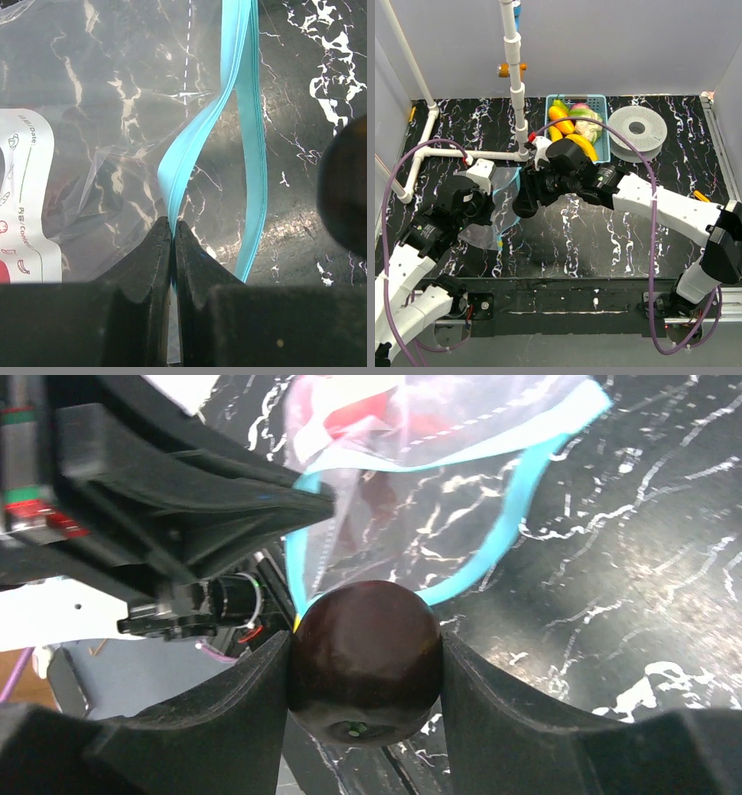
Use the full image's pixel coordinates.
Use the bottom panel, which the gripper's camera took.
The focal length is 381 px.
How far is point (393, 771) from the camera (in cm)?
36.6
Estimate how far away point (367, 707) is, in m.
0.121
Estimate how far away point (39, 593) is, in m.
0.311
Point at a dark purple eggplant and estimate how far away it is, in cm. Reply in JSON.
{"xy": [367, 678], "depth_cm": 12.0}
